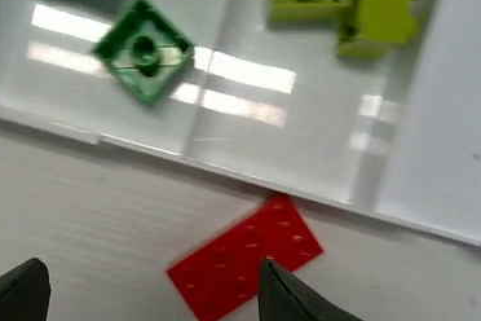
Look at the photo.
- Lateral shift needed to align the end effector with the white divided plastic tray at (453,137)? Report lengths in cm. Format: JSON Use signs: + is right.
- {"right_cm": 13.3}
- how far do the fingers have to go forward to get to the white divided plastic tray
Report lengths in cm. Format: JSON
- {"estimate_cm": 9.1}
